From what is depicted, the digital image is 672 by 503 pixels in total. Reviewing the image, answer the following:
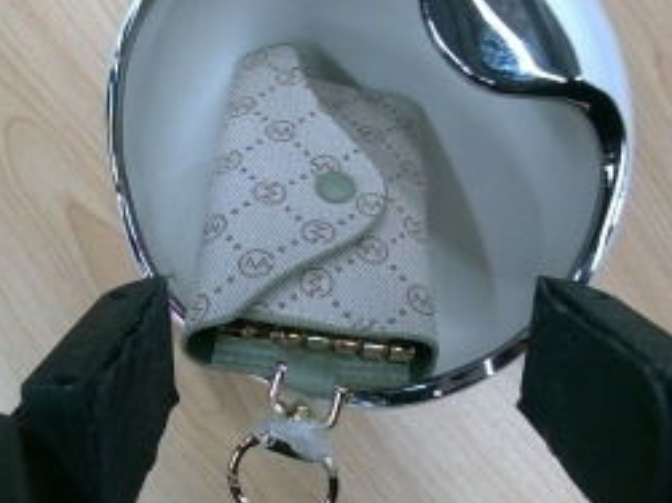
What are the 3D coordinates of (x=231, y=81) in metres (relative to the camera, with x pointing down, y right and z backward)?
(-0.055, -0.034, -0.189)

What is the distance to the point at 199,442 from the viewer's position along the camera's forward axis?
21.7 centimetres

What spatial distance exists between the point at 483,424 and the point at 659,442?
16.5cm

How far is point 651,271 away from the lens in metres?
0.24

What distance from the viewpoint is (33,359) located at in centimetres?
21.6

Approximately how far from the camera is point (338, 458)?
220mm

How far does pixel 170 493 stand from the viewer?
21.4 cm

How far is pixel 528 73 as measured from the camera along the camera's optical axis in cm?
11.8

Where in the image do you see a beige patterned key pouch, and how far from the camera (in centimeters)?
(309, 226), 14.8 centimeters

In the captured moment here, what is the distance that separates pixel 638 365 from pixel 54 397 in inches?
2.69

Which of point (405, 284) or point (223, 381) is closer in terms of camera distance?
point (405, 284)

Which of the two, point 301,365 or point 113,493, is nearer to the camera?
point 113,493

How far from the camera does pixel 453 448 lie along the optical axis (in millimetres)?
223

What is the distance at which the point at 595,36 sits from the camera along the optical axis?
124mm

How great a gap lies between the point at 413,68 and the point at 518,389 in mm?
127

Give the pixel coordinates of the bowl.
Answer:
(560,210)

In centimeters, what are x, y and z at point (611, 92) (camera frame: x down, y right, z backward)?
(-3.2, 5.6, -12.3)

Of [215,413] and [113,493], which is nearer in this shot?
[113,493]

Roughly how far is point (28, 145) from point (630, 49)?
247 millimetres
